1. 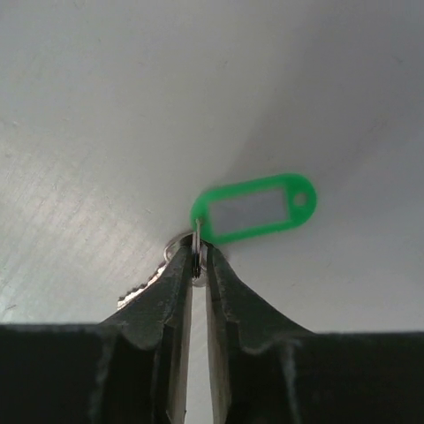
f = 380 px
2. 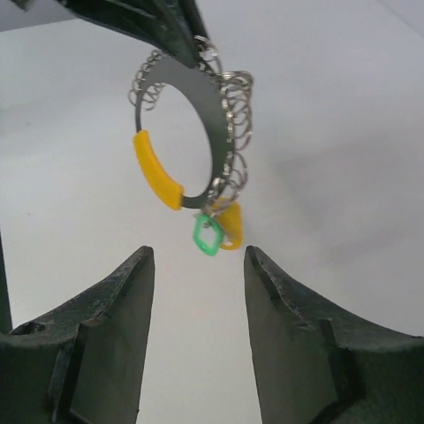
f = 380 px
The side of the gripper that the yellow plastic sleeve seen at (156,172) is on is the left.
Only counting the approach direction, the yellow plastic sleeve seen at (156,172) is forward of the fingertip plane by 104 mm.
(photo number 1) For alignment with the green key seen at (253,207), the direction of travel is right.
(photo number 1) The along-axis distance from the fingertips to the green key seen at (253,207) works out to 13 mm.
